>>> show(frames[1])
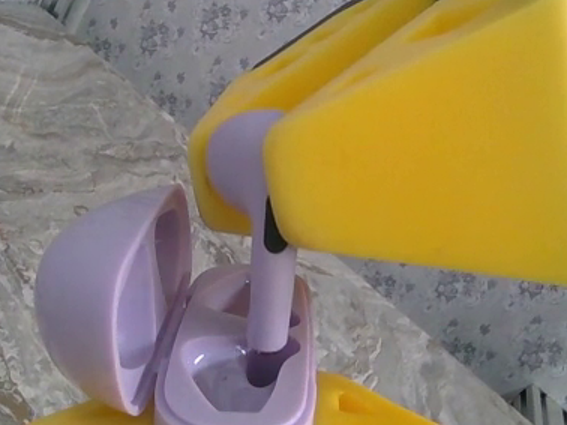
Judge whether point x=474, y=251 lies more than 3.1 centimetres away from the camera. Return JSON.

{"answer": true}

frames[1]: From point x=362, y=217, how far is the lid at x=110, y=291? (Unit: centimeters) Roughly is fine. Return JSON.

{"answer_cm": 3}

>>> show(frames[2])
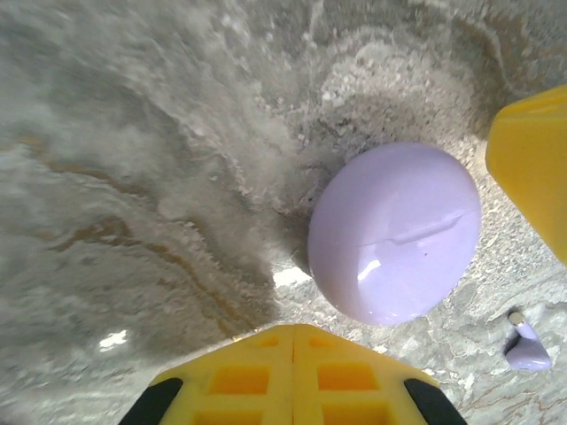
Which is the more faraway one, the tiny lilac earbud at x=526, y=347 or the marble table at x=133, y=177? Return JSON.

{"answer": "tiny lilac earbud"}

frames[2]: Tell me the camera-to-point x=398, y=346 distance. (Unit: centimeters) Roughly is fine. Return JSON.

{"answer_cm": 13}

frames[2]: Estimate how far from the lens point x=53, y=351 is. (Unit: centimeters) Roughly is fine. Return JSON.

{"answer_cm": 8}

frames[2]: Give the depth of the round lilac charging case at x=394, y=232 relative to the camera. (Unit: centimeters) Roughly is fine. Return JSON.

{"answer_cm": 8}

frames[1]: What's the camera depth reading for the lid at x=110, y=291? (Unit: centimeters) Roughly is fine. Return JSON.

{"answer_cm": 6}

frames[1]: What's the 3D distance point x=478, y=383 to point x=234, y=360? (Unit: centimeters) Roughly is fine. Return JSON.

{"answer_cm": 59}

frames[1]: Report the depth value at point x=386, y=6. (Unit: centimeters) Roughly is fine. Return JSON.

{"answer_cm": 11}

